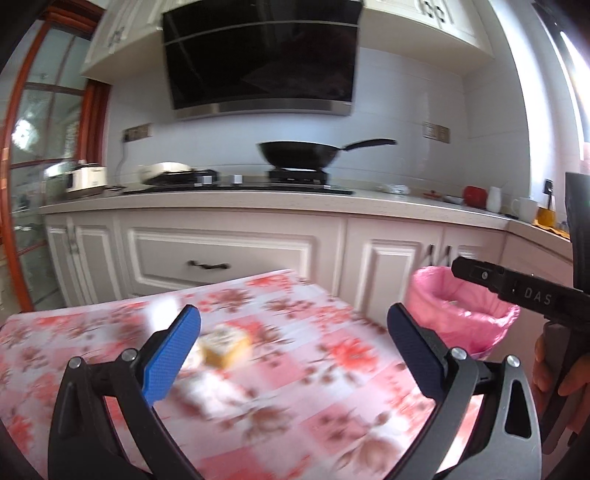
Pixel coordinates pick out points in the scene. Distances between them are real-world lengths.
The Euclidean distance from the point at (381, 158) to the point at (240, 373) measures 1.101 m.
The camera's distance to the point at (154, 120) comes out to 1.032 m.
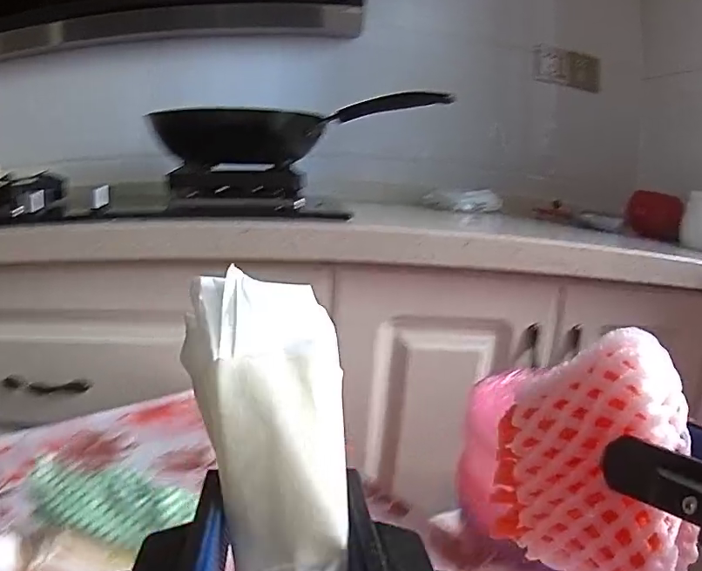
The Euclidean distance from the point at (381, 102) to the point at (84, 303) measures 0.496 m.
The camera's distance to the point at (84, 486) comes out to 0.272 m.
